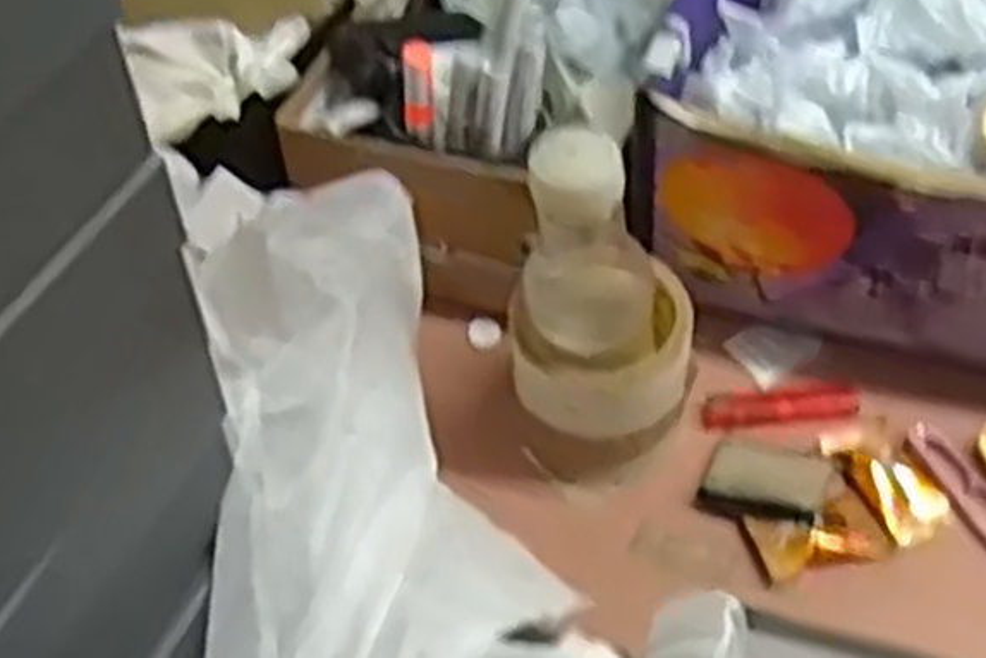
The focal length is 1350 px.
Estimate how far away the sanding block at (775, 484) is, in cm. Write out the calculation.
Edges: (704, 470), (826, 499)
Real size ≈ 6.2 cm
Size in the image = √((826 - 704)² + (499 - 470)²) = 125 px
Depth = focal length · real size / size in the image = 1350 · 6.2 / 125 = 67.0 cm
